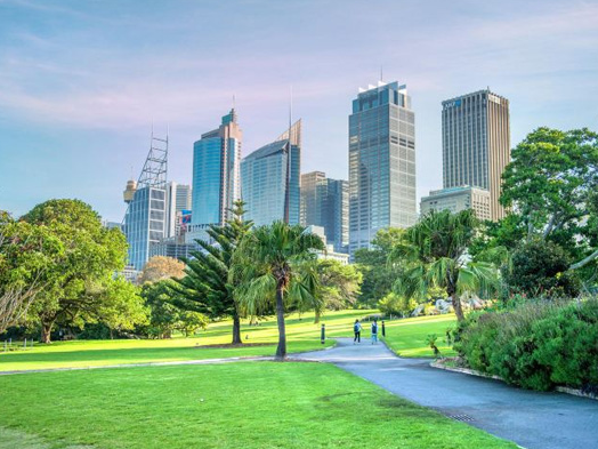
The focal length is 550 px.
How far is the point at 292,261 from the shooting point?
65.9 ft

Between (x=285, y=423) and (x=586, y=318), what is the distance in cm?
674

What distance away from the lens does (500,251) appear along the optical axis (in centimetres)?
2263

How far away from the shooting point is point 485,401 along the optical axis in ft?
31.0

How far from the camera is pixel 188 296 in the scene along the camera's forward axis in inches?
1399

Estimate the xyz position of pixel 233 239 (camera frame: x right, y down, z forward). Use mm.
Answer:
(-4343, 984, 35990)

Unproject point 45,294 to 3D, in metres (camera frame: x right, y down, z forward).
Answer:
(-15.32, 4.20, 32.63)

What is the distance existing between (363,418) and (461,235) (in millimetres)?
14047

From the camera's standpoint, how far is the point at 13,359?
72.0 feet

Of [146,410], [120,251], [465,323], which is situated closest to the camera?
[146,410]

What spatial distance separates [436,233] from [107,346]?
22.4 meters

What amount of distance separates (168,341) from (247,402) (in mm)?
33158

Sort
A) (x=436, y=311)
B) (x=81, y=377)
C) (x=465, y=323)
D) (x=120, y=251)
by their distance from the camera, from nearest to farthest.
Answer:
(x=81, y=377) → (x=465, y=323) → (x=120, y=251) → (x=436, y=311)

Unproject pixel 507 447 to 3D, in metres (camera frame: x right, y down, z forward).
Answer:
(2.24, 2.40, 5.93)

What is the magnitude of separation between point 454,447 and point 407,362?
12525mm

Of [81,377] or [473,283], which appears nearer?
[81,377]

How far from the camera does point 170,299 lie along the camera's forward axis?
36.5 meters

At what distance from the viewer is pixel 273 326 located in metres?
60.1

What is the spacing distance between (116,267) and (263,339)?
430 inches

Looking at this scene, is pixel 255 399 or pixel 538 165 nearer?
pixel 255 399

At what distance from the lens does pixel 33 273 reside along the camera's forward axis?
30635mm

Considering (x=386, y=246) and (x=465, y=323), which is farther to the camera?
(x=386, y=246)

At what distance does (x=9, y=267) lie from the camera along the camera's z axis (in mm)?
27993
